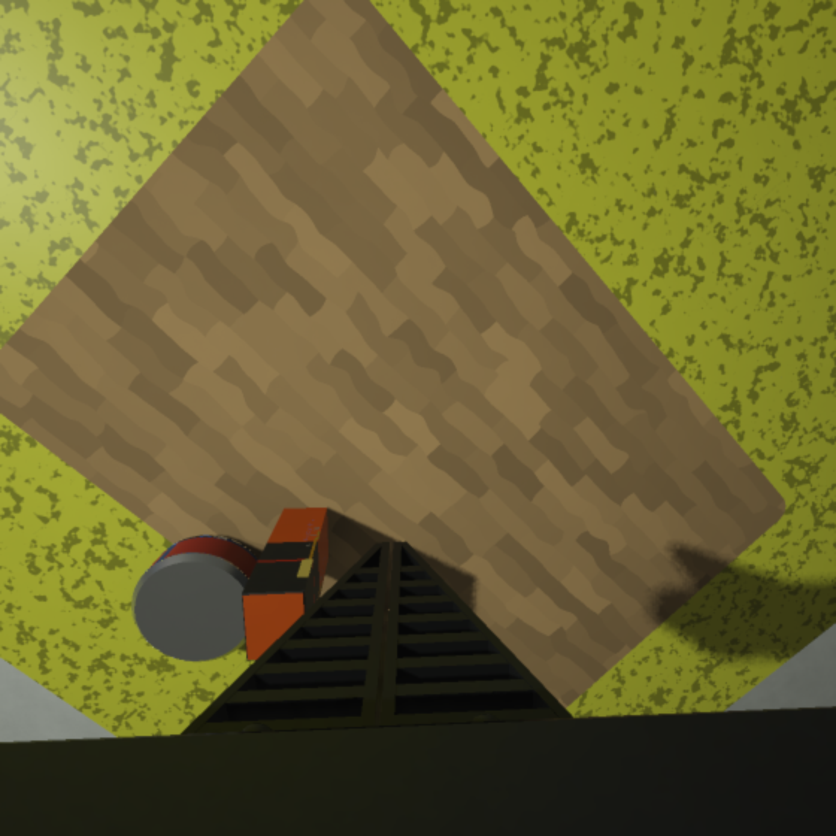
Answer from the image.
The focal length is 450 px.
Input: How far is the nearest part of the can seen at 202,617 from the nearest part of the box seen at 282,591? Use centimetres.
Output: 1.8 cm
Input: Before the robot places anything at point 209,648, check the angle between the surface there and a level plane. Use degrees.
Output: 0°
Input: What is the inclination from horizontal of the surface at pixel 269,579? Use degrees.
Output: 90°
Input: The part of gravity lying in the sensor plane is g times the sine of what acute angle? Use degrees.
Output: 13°
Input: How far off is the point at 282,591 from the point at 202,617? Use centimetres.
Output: 12.1 cm
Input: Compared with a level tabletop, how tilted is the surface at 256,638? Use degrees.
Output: 0°
